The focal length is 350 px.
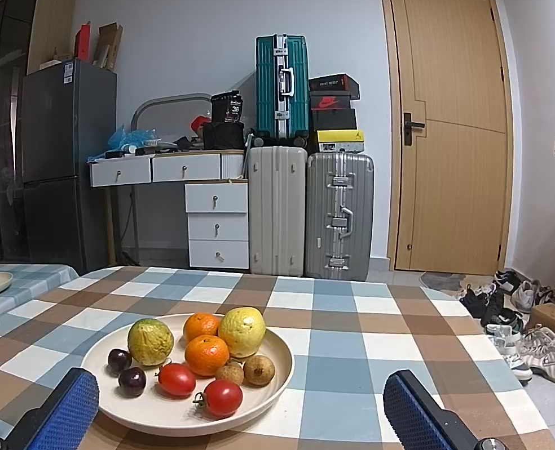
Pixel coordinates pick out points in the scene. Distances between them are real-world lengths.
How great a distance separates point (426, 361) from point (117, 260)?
222.8 centimetres

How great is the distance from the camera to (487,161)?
2.111 metres

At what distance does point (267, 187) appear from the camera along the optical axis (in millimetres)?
1796

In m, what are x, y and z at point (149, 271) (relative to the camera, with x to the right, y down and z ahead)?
(-0.247, 0.087, 0.636)

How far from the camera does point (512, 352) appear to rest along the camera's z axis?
3.085ft

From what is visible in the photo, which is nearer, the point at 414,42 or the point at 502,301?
the point at 502,301

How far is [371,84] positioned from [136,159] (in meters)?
1.547

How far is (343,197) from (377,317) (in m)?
1.335

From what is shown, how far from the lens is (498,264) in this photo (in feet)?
7.188

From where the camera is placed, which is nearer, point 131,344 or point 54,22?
point 131,344

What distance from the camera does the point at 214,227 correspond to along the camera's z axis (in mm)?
1866

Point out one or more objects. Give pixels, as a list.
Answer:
- round cream plate (274, 388)

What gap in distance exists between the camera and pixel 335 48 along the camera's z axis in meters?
2.103

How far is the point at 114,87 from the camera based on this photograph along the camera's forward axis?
219.6 centimetres

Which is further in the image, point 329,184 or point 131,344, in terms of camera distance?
point 329,184

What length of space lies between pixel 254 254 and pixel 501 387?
163.4cm

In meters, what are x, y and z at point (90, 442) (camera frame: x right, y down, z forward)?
(-0.138, 0.160, 0.193)

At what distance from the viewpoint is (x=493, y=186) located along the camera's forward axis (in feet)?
6.992
